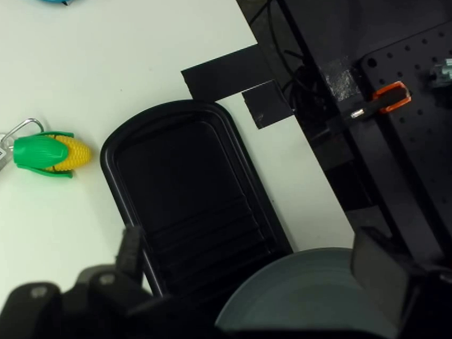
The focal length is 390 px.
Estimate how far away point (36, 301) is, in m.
0.103
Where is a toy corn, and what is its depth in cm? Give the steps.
Pixel: (49, 154)
Opposite edges: (13, 151), (91, 156)
Size in pixels = √((91 - 13)² + (156 - 151)²) = 78 px
Physical size ≈ 7.5 cm
Distance from the camera = focal length × physical size / size in pixels = 390 × 7.5 / 78 = 37.5 cm
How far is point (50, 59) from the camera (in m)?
0.441
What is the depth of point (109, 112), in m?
0.438
